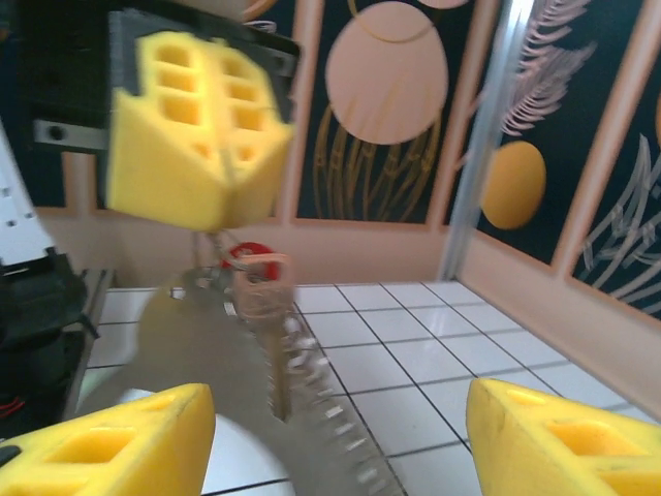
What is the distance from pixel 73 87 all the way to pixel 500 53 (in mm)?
874

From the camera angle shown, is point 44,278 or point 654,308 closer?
point 44,278

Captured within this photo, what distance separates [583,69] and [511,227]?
0.306 metres

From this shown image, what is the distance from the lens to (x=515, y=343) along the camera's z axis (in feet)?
2.264

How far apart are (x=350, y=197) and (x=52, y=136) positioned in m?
0.705

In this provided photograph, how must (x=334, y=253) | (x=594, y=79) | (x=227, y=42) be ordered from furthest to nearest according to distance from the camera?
(x=334, y=253) → (x=594, y=79) → (x=227, y=42)

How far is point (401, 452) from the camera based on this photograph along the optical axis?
0.431 metres

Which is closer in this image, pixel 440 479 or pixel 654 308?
pixel 440 479

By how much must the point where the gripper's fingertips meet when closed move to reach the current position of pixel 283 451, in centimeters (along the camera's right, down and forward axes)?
(-4.9, 16.4, 31.3)

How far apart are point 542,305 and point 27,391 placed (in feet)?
2.599

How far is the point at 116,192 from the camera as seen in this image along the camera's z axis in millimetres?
111

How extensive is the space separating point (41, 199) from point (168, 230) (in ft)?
0.646

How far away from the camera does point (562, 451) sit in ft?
0.199

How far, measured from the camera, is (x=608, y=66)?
65.5 centimetres

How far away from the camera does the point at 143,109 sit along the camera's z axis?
10.1 centimetres

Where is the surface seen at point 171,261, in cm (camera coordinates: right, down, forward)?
(-29.2, 1.8, 75.1)

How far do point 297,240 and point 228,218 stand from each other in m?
0.719

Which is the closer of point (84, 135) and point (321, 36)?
point (84, 135)

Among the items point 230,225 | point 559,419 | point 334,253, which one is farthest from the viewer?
point 334,253

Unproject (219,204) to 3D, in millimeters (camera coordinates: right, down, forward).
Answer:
(-28, -12, 103)

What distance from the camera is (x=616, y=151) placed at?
0.644 metres

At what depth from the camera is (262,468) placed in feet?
1.270

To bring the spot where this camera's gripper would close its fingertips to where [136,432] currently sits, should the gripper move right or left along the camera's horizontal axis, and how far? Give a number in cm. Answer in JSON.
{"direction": "left", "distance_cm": 3.5}

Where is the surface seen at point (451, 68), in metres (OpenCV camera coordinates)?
(0.244, -0.368, 0.813)

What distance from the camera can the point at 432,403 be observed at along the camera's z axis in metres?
0.512

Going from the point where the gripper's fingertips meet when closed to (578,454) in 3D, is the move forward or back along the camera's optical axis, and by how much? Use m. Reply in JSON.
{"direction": "back", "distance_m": 0.022}

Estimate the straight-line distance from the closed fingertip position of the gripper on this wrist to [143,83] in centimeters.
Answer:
9.5
